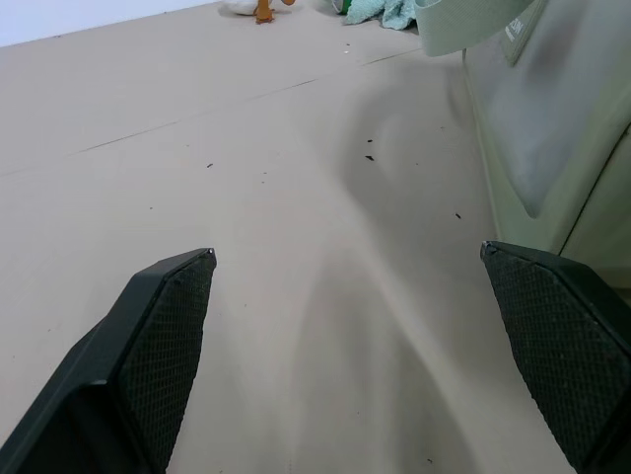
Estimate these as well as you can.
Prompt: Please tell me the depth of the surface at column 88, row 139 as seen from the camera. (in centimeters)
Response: 26.7

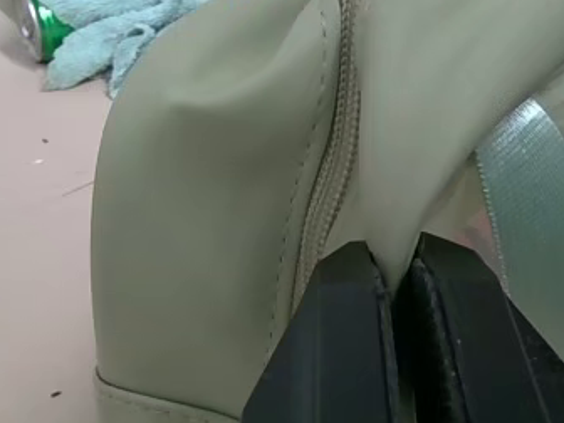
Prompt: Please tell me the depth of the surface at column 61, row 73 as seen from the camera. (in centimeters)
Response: 43.6

